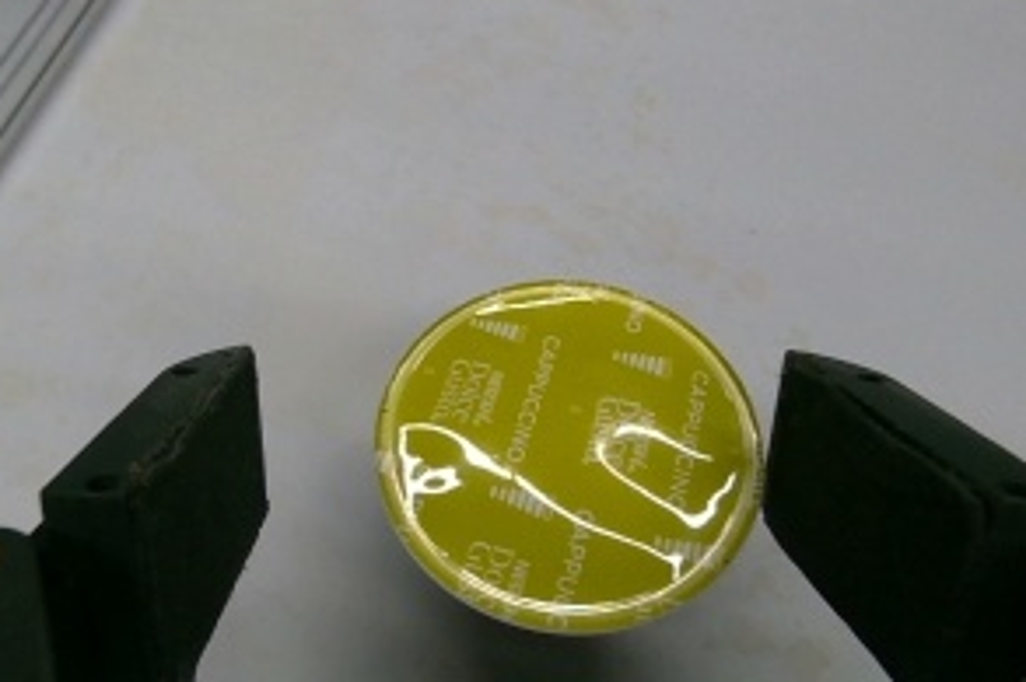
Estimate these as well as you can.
Width of the yellow foil-topped coffee capsule please. In mm, please. Number only. Answer: 45
